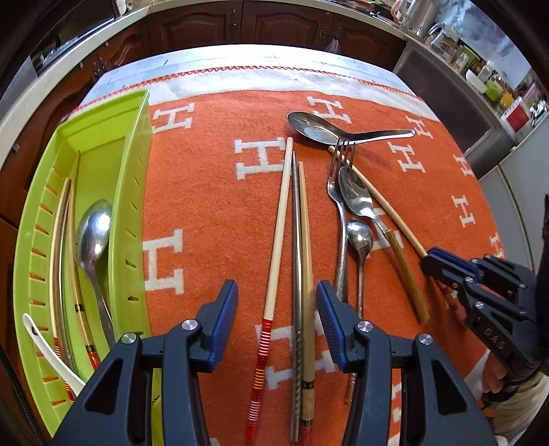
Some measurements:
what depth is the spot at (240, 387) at 0.106 metres
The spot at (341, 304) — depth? 0.094 metres
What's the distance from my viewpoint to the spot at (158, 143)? 0.162 metres
